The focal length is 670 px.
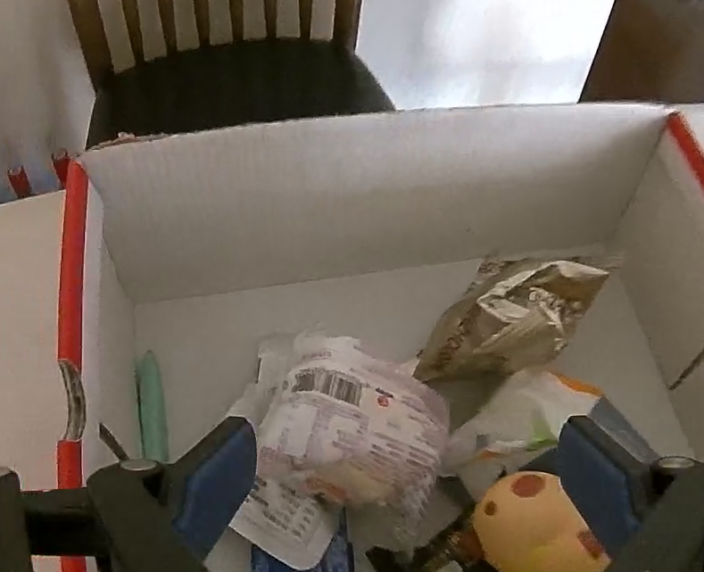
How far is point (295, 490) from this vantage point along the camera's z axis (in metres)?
0.27

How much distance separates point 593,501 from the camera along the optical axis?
111mm

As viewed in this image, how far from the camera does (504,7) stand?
1.15 metres

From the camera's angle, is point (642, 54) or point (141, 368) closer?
point (141, 368)

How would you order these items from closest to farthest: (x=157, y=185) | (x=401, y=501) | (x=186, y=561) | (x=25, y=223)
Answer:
(x=186, y=561), (x=401, y=501), (x=157, y=185), (x=25, y=223)

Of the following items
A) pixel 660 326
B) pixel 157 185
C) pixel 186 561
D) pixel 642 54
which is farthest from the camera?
pixel 642 54

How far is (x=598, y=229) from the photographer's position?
369 mm

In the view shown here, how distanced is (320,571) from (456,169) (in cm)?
19.7

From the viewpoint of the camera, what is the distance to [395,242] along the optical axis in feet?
1.16

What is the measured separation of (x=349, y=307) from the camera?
14.01 inches

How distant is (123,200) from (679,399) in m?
0.30

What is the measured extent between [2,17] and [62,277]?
0.89m

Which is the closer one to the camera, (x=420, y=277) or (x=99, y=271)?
(x=99, y=271)

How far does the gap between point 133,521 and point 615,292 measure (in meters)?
0.34

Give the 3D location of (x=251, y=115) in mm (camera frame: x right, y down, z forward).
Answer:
(-146, -242, 924)

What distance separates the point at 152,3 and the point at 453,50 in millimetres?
584

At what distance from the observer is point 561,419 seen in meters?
0.27

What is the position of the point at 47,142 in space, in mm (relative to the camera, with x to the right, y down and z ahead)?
(-563, -258, 1118)

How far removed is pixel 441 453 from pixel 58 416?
0.20m

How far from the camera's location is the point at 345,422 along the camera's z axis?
249 millimetres

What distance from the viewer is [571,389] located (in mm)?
287

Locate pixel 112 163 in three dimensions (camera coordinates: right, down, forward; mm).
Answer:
(-105, -52, 275)

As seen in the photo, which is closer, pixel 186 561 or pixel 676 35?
pixel 186 561
